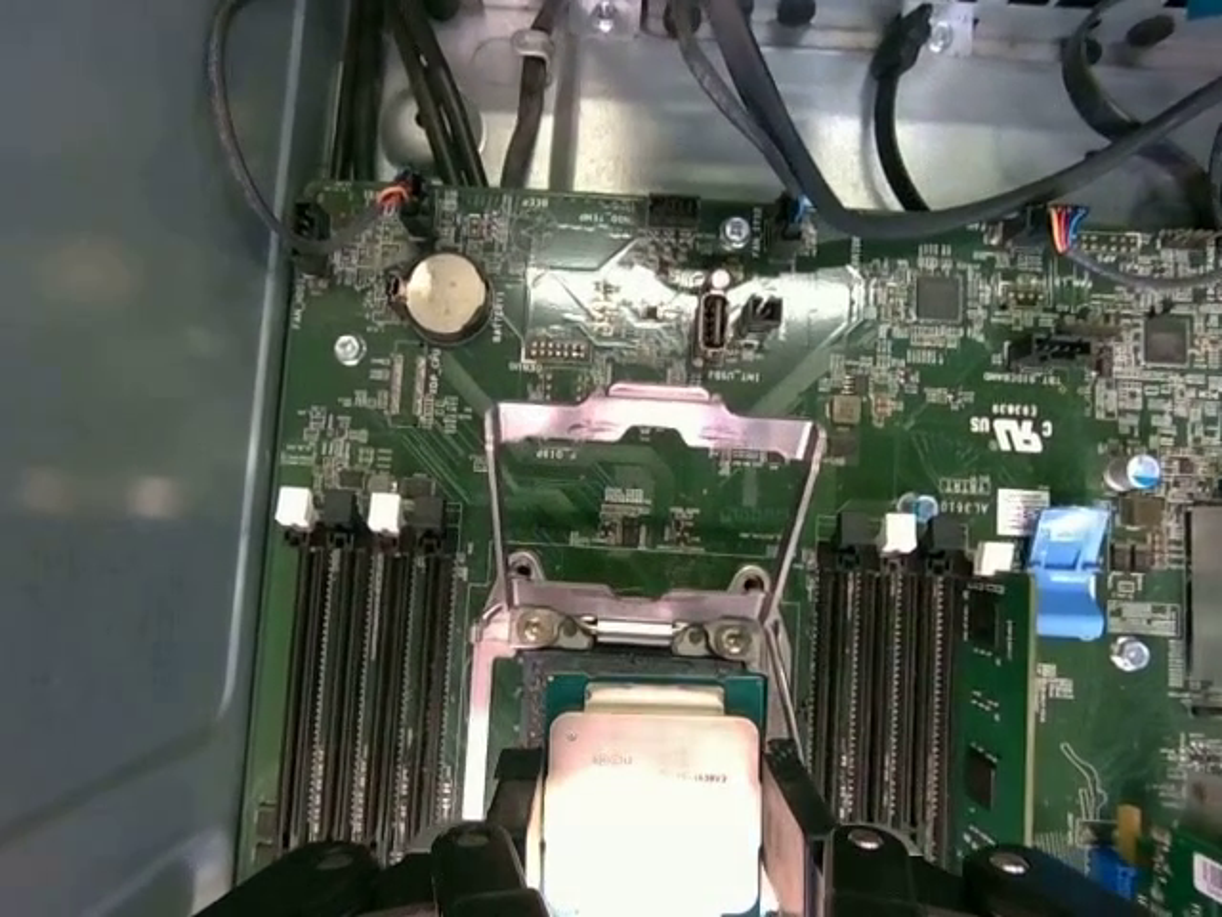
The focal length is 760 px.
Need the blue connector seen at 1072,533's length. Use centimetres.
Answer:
3.1 centimetres.
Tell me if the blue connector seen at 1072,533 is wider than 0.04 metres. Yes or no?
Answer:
No.
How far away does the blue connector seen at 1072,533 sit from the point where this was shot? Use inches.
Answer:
7.0 inches.
